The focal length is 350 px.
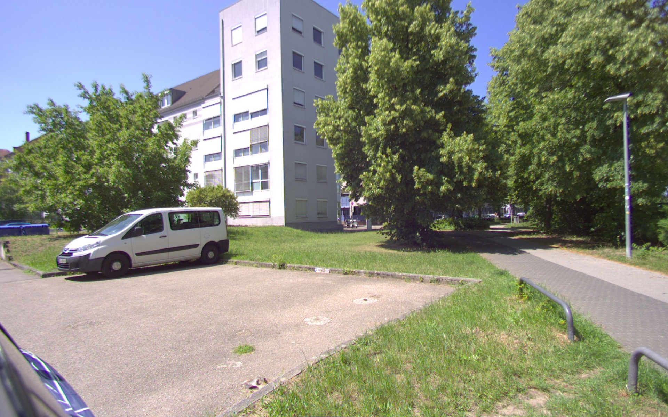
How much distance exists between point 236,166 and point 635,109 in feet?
88.1

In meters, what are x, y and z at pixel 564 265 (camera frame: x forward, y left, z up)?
(8.97, -6.09, -1.46)

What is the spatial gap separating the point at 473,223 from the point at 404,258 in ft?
63.5

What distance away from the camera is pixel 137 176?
1725cm

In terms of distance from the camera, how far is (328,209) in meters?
31.9

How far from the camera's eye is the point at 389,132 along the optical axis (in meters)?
13.0

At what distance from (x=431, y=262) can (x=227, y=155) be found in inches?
1024

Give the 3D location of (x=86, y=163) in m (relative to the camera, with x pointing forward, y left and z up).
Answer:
(16.18, 11.27, 2.00)

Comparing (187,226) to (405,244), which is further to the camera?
(405,244)

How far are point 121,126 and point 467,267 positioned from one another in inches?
715

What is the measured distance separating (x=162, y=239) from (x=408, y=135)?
895 cm

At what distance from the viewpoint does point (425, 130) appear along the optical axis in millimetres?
12903

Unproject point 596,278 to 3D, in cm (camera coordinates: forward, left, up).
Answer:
(714, -549, -142)

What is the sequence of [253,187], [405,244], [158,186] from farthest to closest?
[253,187], [158,186], [405,244]

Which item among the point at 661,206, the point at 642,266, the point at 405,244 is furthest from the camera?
the point at 405,244

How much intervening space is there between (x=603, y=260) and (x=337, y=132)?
9404 mm

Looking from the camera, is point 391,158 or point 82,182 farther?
point 82,182

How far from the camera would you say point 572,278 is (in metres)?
7.29

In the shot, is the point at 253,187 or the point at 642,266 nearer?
the point at 642,266

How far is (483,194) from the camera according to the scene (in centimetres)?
1244

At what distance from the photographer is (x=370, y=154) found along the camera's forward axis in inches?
570

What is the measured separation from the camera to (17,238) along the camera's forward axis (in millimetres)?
17194

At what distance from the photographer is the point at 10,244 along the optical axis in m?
15.3
